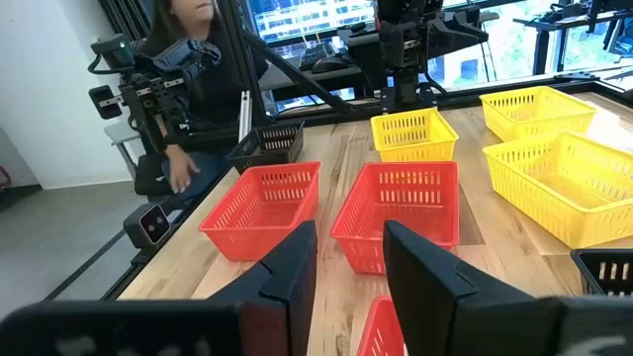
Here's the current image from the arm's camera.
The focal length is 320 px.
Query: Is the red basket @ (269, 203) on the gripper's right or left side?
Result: left
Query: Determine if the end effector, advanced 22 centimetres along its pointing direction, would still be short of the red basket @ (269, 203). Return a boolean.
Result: true
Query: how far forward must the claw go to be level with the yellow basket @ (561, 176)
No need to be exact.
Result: 11 inches
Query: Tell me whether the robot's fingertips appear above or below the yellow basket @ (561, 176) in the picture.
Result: below
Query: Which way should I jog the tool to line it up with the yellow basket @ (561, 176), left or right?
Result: right
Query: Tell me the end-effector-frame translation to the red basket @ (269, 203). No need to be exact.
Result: 3 inches left; 6 inches down; 14 inches forward
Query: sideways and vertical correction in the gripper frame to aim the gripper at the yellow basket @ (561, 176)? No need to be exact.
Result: 12 inches right; 3 inches down
